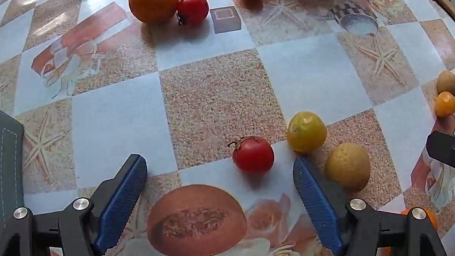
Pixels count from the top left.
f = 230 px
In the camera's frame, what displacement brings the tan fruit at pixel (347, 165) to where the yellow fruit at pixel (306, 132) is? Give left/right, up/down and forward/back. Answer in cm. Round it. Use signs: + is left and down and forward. (2, -2, 1)
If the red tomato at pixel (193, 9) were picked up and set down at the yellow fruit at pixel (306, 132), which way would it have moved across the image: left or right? right
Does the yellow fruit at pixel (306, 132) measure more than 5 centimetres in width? No.
